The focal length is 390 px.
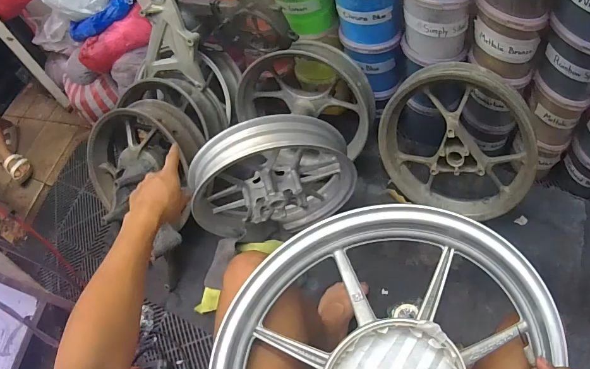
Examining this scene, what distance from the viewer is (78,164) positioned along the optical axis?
4.434 feet

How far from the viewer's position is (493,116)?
87.6 centimetres

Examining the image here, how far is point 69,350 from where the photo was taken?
27.7 cm

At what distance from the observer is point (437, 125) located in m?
0.944

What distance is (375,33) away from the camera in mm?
875

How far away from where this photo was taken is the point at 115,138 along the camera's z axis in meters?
1.055

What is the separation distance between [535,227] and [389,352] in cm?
75.0

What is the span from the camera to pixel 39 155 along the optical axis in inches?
58.60

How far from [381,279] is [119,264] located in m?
0.686

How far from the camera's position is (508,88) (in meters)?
0.724

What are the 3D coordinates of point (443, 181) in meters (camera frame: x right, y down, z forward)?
(0.432, -0.016, 1.076)

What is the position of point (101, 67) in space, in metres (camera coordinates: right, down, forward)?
(-0.691, -0.448, 1.252)

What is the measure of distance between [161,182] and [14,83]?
6.782ft

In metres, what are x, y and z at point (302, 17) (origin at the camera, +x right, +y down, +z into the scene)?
(0.024, -0.406, 0.885)

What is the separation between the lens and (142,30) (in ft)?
3.886
